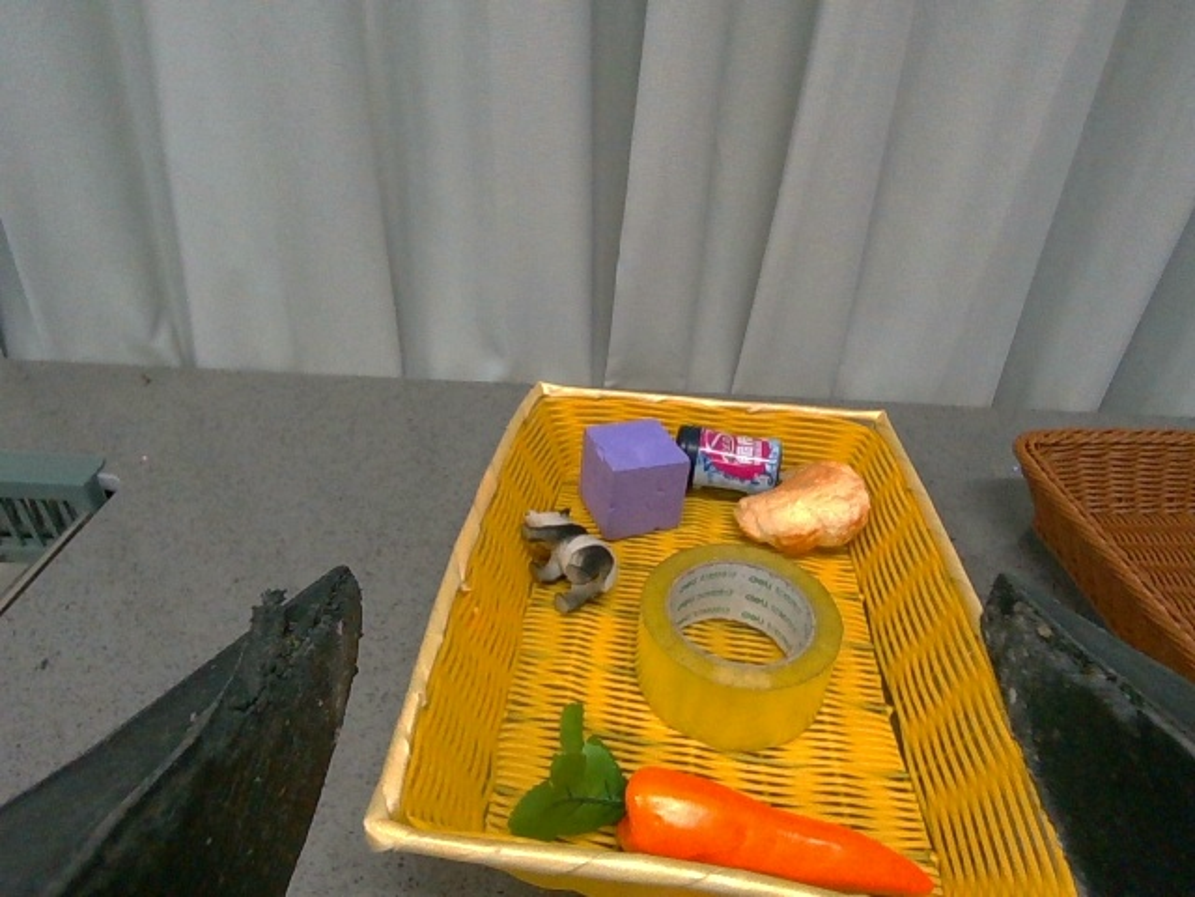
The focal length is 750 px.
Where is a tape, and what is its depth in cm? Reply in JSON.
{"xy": [732, 705], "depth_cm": 37.1}
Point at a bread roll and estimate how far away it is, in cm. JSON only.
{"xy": [818, 505], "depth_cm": 49.5}
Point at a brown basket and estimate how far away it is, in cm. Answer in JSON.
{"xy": [1113, 490], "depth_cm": 57.9}
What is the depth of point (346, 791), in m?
0.372
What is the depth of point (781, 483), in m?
0.560
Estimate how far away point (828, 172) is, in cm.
60.1
